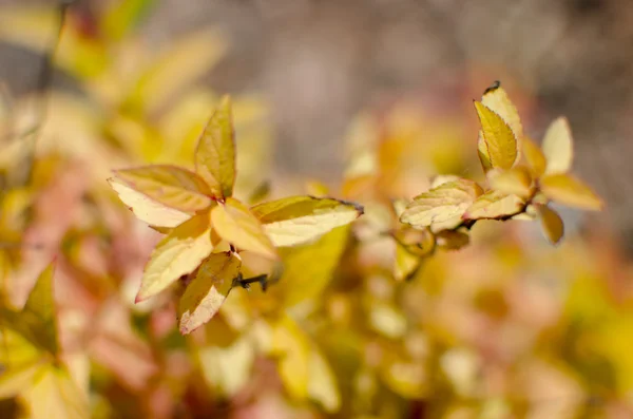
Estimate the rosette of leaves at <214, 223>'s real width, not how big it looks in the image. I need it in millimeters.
~46 mm.
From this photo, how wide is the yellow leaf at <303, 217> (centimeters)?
~0.9 cm.
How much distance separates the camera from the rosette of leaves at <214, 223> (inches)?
~7.3 in.
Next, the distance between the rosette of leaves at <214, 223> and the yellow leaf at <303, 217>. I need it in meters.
~0.019 m.
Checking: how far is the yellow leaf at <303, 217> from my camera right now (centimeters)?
~19.1 cm.
